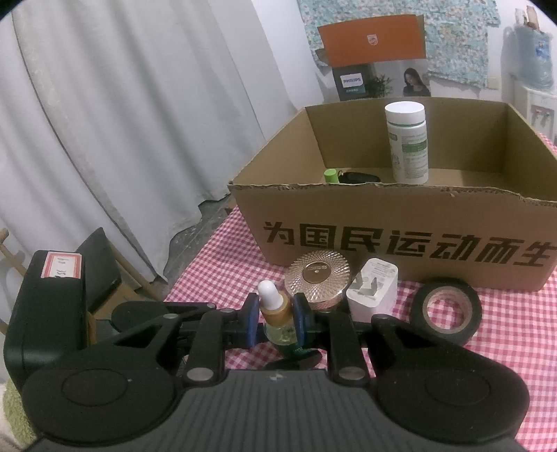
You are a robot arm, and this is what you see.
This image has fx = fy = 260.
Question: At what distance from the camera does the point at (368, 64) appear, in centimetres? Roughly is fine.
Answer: ~88 centimetres

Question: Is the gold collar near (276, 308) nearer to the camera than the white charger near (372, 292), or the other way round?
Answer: the gold collar

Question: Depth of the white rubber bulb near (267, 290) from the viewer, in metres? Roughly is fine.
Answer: ~0.12 metres

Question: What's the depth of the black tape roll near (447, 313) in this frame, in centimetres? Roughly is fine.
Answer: ~19 centimetres

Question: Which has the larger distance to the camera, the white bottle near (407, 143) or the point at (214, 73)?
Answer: the point at (214, 73)

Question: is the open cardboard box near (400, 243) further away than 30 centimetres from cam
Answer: no

